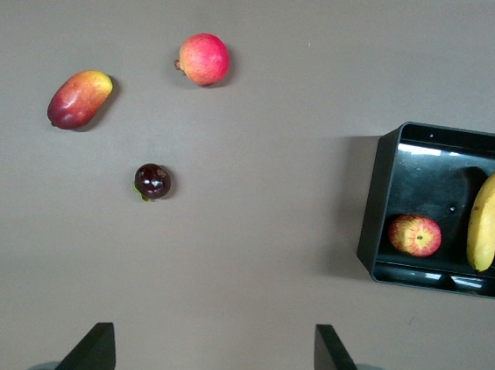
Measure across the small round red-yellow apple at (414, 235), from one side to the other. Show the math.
True size: about 6.6 cm
Edges: (414, 214), (414, 255)
Size in pixels = 255 - 214 = 41 px
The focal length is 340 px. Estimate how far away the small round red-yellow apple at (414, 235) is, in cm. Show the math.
Depth = focal length * true size / size in pixels = 340 * 6.6 / 41 = 54.7 cm
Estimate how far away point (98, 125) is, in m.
0.598
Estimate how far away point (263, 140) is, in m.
0.590
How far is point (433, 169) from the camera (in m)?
0.587
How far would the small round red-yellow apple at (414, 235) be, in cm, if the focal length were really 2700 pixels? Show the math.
Depth = focal length * true size / size in pixels = 2700 * 6.6 / 41 = 434.6 cm
